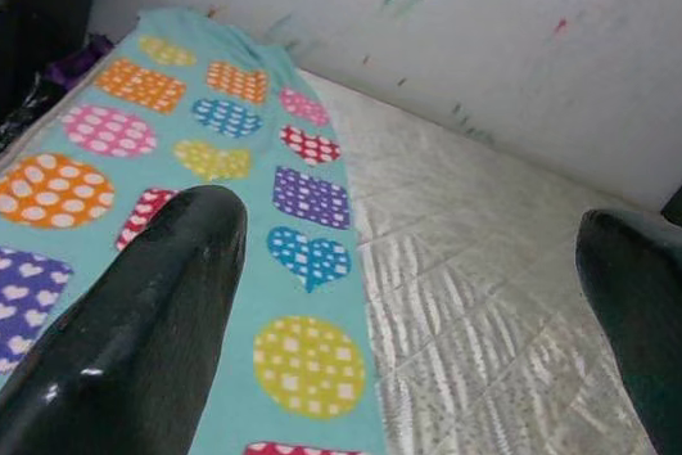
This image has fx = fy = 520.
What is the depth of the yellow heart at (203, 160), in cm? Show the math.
Real size ≈ 11.0 cm
Opposite edges: (176, 155), (249, 169)
Size in pixels = √((249 − 176)² + (169 − 155)²) = 74 px
Depth = focal length × real size ÷ size in pixels = 520 × 11.0 ÷ 74 = 77.3 cm
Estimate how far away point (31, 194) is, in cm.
58.9
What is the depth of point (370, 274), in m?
0.76
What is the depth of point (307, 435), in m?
0.50
